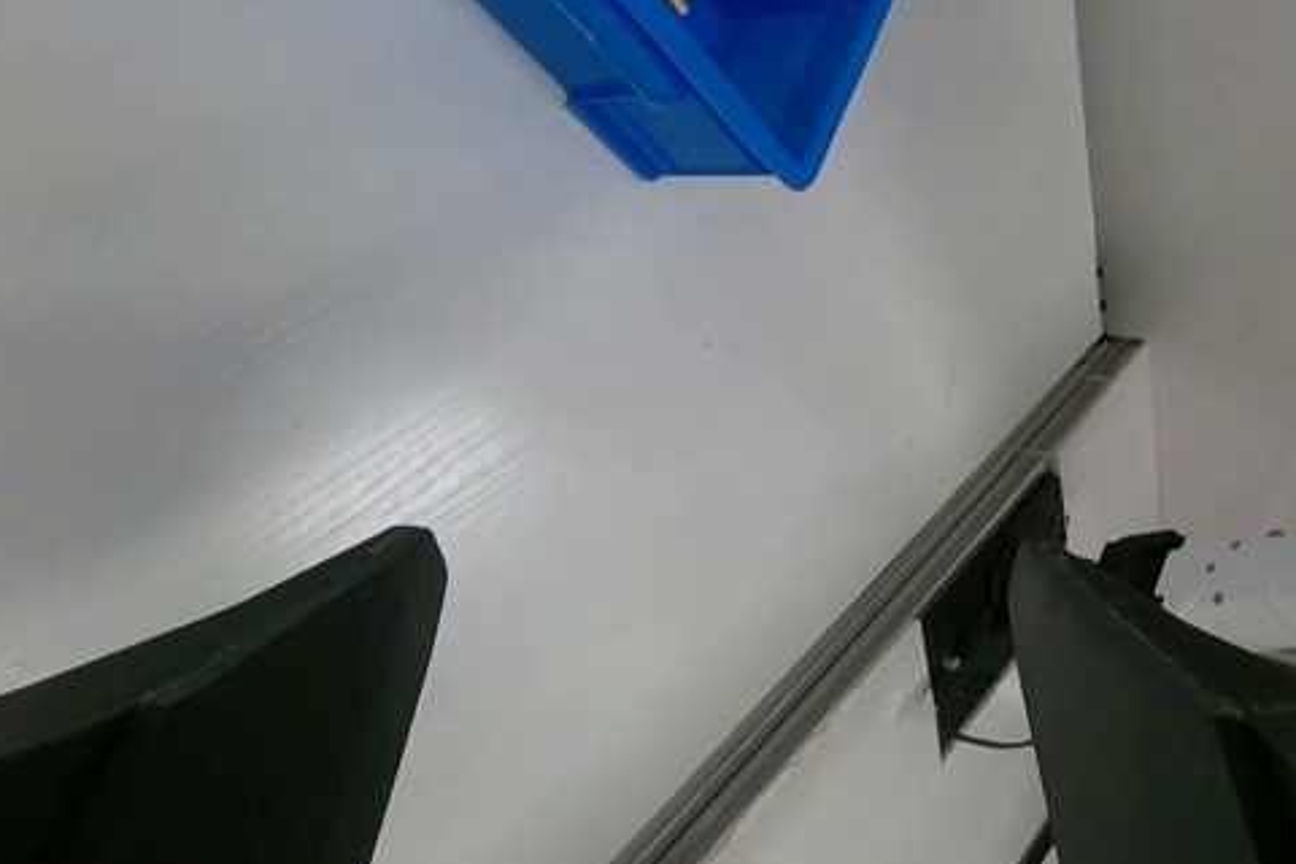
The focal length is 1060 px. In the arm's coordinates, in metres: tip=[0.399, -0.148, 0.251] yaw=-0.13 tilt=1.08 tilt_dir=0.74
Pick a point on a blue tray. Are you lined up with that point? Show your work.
Blue tray: pixel (727, 90)
Where the gripper would land if it went straight down: (106, 416)
Offset right in the picture ≈ 0.170 m
Offset up in the picture ≈ 0.104 m
Picture right, in the arm's axes = (cos(yaw), sin(yaw)) = (cos(-0.13), sin(-0.13)) = (0.992, -0.130)
Picture up, in the arm's axes = (-sin(yaw), cos(yaw)) = (0.130, 0.992)
Move = offset right × picture right + offset up × picture up = 0.170 × (0.992, -0.130) + 0.104 × (0.130, 0.992) = (0.182, 0.081) m
New position = tip + move = (0.399, -0.148) + (0.182, 0.081) = (0.581, -0.067) m
Length of the move = √(0.182² + 0.081²) = 0.199 m
Lined up (within 0.02 m)? 0.199 ≥ 0.02, so no
